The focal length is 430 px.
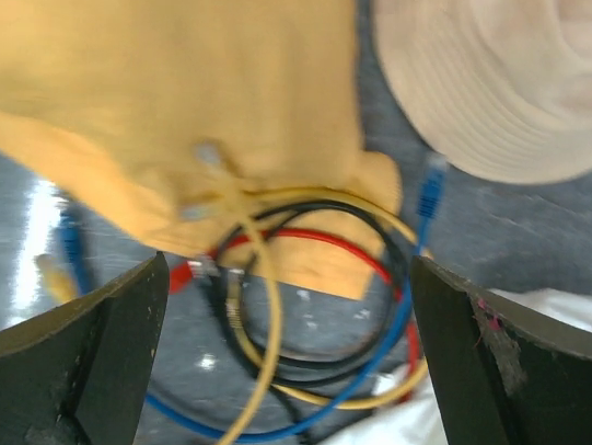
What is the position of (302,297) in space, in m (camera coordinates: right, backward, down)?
(0.005, -0.311, 0.054)

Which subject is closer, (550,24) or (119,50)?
(119,50)

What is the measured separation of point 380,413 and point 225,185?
0.212m

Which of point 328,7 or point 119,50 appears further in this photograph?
point 328,7

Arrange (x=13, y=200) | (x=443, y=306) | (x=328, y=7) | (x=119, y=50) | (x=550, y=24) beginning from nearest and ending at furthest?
(x=443, y=306), (x=119, y=50), (x=328, y=7), (x=550, y=24), (x=13, y=200)

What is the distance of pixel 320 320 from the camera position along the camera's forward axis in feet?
1.037

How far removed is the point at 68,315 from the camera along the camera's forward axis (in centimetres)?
9.4

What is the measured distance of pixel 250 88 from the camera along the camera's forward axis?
190mm

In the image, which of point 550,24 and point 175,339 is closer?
point 550,24

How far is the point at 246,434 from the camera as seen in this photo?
0.319m

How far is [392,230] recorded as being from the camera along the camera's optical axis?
30.6 cm

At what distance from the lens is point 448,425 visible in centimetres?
11.7

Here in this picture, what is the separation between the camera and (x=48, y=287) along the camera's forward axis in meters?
0.286

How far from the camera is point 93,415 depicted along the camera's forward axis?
0.094 meters

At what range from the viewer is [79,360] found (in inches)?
3.45

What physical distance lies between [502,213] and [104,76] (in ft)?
0.922

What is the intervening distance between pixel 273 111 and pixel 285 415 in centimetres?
23.4

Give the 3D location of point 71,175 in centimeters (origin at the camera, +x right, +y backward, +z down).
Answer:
(-14.1, -26.6, -2.9)

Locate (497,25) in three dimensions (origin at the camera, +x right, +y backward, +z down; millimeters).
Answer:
(108, -226, -106)

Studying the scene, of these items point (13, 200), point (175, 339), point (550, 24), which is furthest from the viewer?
point (175, 339)

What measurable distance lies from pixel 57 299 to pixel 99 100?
0.571 ft

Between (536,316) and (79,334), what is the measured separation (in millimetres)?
97

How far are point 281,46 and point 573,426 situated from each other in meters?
0.170
